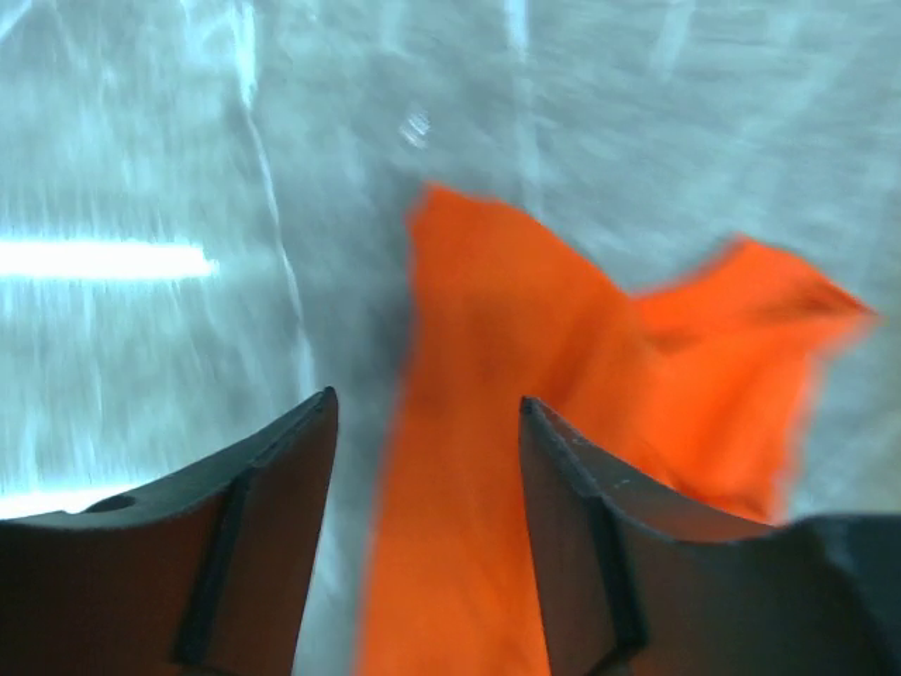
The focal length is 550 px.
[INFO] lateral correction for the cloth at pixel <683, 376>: Right.
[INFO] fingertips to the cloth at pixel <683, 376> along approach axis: 0.060 meters.
